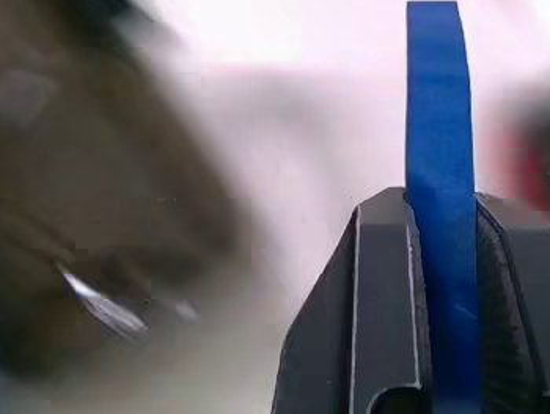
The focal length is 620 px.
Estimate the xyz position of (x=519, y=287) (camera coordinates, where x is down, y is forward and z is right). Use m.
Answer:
(0.009, 0.067, 0.027)

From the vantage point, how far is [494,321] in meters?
0.069

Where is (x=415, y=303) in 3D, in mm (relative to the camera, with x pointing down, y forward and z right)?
(10, 66, 15)

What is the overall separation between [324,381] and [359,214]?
0.032 meters

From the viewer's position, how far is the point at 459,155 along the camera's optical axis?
0.091 meters

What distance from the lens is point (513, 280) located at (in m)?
0.069

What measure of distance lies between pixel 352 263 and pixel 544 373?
0.027 metres

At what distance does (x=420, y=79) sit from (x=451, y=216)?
2.7 centimetres

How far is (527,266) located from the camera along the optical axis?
0.070 metres

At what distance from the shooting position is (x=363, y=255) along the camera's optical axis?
0.246 ft

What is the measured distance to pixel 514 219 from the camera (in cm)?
8.2

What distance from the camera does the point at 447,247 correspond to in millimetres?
82

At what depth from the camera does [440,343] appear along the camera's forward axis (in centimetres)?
7.6
